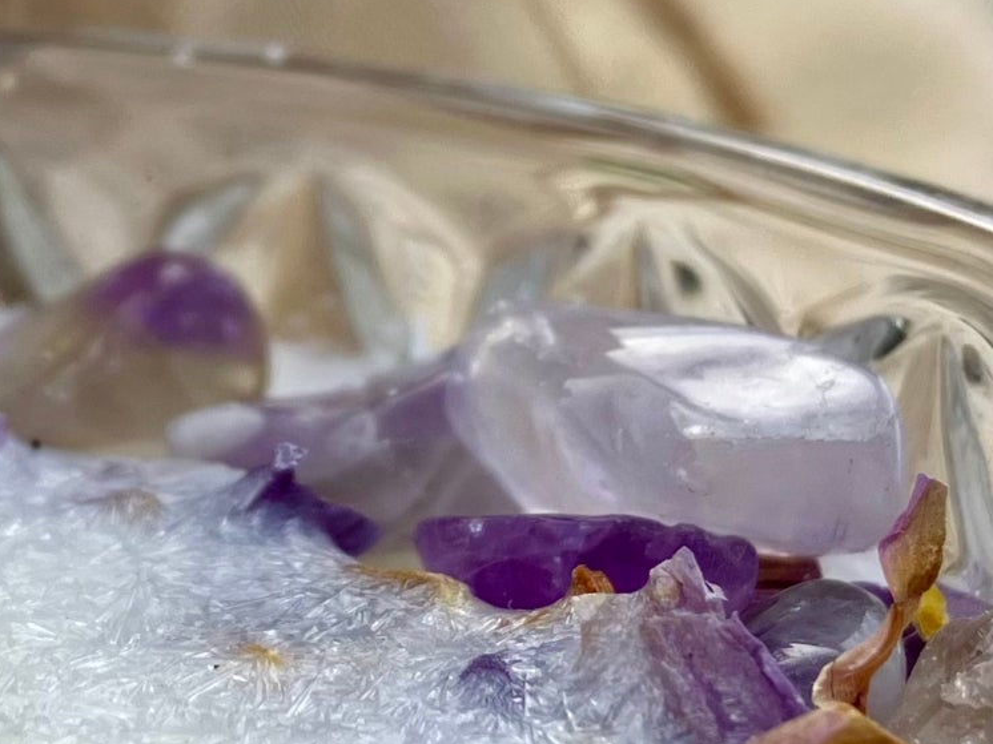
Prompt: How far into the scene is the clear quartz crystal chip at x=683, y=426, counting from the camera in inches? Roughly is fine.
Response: 4 inches

